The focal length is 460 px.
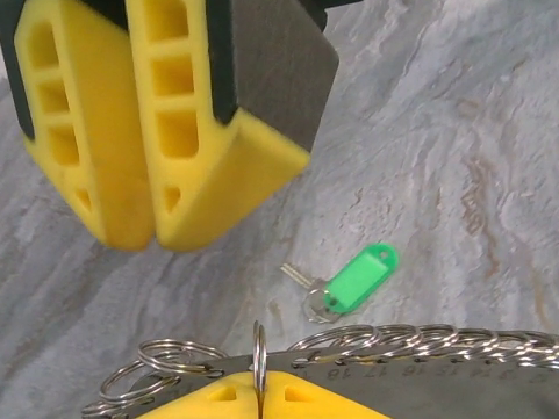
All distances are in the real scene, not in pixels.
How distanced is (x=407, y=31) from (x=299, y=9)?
292 millimetres

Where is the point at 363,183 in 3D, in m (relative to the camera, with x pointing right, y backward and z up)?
(0.052, -0.293, 0.016)

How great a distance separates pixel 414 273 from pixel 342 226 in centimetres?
5.4

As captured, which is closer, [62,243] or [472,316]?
[472,316]

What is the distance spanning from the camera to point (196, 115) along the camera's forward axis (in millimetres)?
91

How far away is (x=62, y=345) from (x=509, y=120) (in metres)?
0.330

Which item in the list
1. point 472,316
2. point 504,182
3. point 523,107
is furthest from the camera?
point 523,107

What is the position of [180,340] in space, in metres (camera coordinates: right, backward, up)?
(-0.061, -0.277, -0.082)

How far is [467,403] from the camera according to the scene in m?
0.113

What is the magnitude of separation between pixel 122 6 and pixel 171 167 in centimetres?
4.6

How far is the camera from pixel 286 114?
0.335ft

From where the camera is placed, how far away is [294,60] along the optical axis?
0.104m

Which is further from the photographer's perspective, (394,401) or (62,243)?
(62,243)

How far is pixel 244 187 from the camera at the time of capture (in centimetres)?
10.2

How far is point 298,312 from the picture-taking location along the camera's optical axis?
0.257 metres

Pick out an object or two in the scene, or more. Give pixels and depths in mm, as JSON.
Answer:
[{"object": "flat metal strip", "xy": [525, 385], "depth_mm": 112}, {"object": "green key", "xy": [362, 276], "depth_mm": 249}]

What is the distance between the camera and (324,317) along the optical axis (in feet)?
0.816

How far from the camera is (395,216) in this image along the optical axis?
26.9cm
